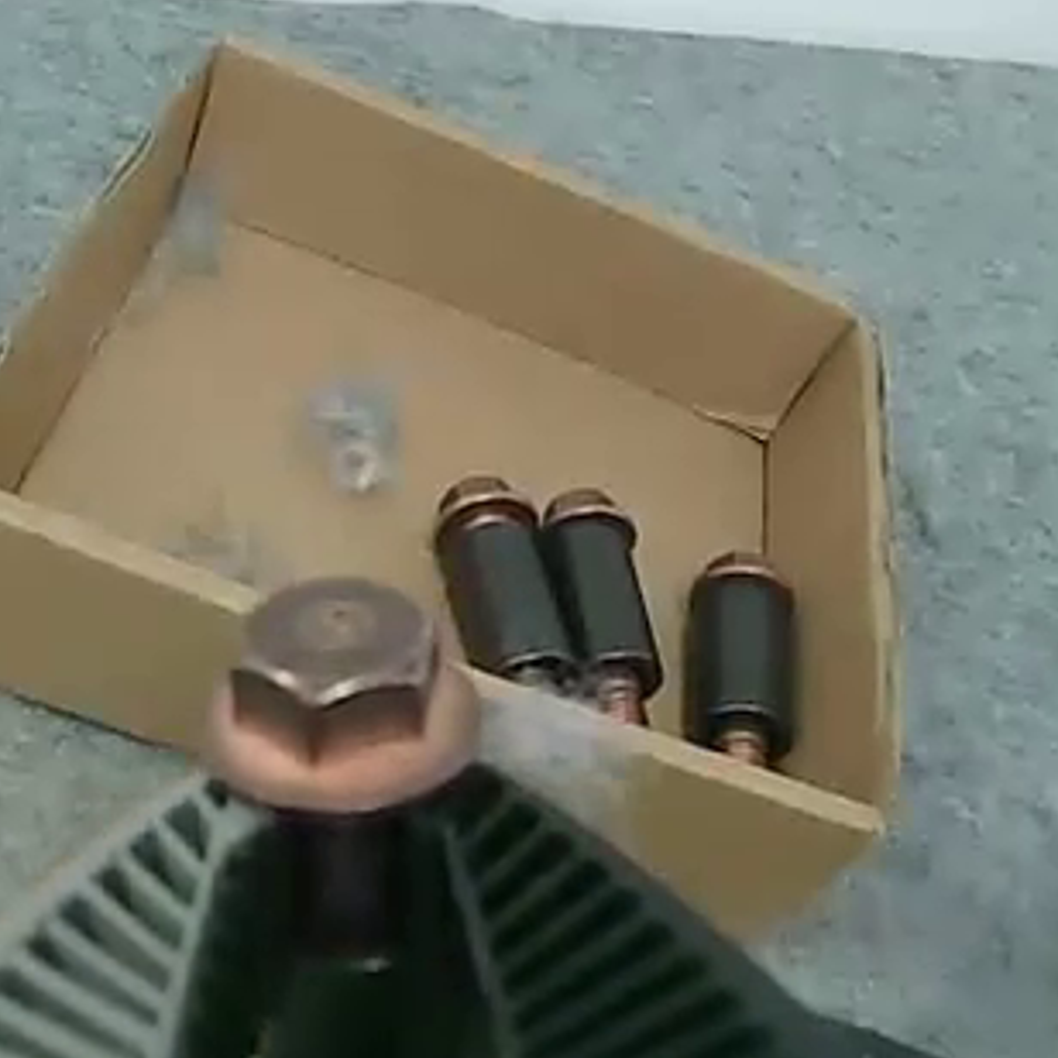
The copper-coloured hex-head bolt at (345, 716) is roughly 2.1 cm across.
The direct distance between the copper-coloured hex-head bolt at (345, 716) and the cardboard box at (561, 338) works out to 34.9 cm.
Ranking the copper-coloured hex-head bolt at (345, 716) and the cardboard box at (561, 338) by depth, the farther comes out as the cardboard box.
